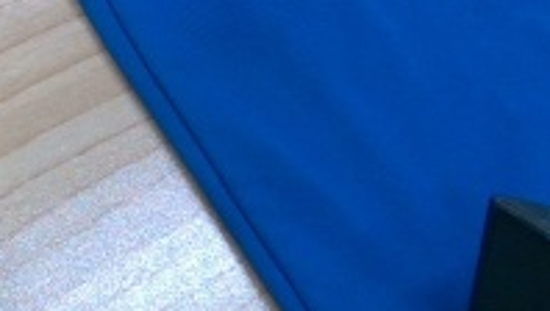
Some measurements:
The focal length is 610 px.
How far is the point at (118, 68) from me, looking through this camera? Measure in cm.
12.2
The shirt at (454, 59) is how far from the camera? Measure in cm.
13.6
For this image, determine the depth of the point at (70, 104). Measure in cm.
11.5
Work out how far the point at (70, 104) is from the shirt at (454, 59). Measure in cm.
8.0
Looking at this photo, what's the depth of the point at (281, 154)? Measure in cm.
11.7
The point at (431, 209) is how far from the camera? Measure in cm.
11.7
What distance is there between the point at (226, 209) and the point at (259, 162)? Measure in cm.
1.2
